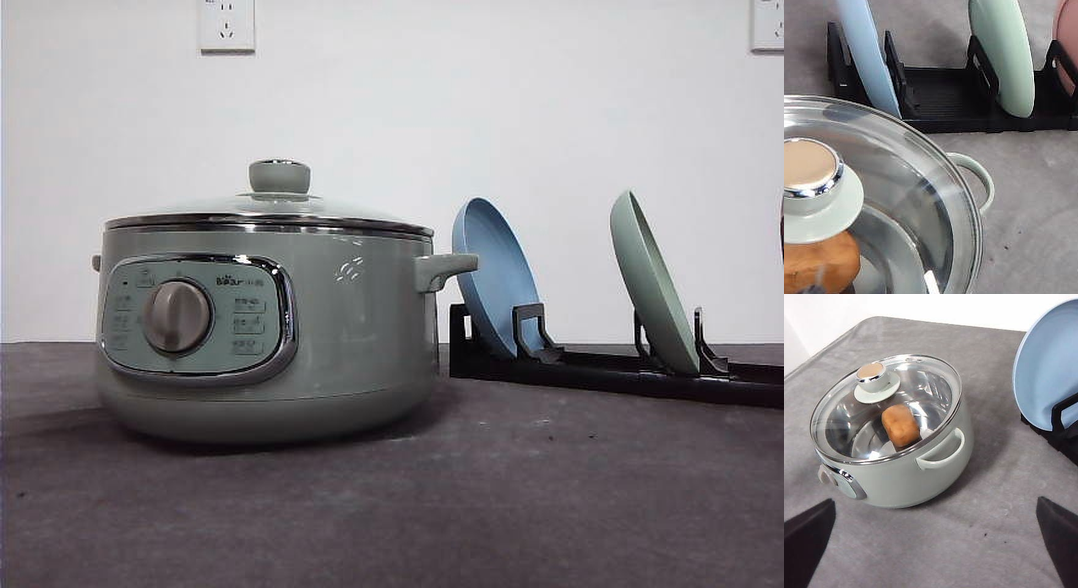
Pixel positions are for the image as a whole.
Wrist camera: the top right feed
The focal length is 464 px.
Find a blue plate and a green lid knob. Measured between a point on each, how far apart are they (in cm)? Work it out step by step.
Blue plate: pixel (859, 26), depth: about 42.9 cm
Green lid knob: pixel (800, 176), depth: about 26.2 cm
Difference across the image: about 14.2 cm
Depth difference = 42.9 - 26.2 = 16.7 cm
Total distance = sqrt(difference across the image^2 + depth difference^2) = sqrt(14.2^2 + 16.7^2) = 21.9 cm
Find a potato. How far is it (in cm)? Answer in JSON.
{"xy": [790, 269], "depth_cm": 32.7}
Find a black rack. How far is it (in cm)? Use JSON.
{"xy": [966, 108], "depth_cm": 63.8}
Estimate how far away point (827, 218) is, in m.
0.27
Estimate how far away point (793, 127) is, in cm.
36.7
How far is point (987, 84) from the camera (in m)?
0.61
